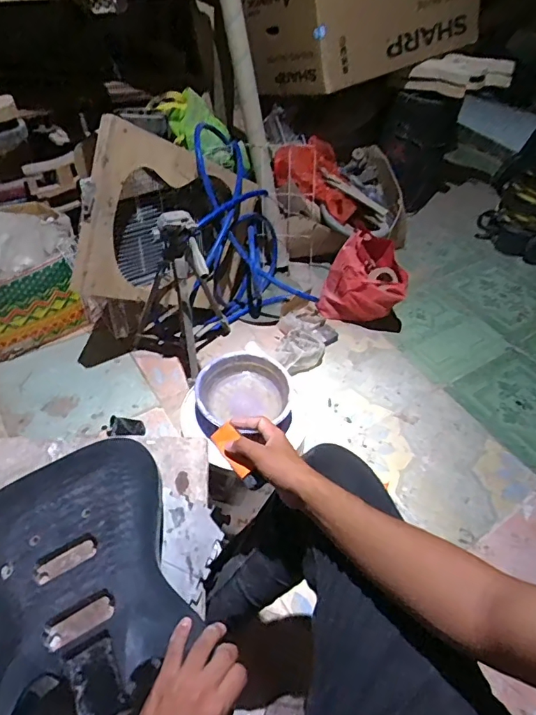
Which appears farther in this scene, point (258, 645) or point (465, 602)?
point (258, 645)

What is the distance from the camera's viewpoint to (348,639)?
1.660 ft

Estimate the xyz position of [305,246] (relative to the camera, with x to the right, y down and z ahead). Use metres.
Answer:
(0.140, -0.416, 1.753)

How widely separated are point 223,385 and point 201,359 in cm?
52.4

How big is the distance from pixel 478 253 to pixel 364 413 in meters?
0.998

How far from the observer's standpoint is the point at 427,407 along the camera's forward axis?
1405 mm

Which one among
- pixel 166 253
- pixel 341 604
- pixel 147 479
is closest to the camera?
pixel 341 604

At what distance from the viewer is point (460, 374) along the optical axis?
1539 millimetres

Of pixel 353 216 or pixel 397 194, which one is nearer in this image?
pixel 353 216

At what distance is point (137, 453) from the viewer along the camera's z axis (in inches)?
28.73

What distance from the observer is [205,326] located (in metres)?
1.522

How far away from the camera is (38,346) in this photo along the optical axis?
1.471 meters

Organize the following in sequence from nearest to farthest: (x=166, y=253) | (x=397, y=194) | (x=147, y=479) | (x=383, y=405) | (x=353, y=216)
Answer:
(x=147, y=479) < (x=166, y=253) < (x=383, y=405) < (x=353, y=216) < (x=397, y=194)

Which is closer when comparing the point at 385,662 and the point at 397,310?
the point at 385,662

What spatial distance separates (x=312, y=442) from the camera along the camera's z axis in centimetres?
129.2

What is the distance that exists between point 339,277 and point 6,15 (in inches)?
45.09

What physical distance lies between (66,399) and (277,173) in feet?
3.457

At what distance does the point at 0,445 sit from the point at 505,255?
75.81 inches

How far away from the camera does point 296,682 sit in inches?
36.45

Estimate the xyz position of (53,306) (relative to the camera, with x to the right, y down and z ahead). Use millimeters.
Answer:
(-647, -155, 1405)

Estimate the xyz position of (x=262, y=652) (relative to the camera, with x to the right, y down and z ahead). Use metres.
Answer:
(-0.011, 0.600, 0.949)

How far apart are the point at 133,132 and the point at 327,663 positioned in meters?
1.181

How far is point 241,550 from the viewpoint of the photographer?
2.339 feet
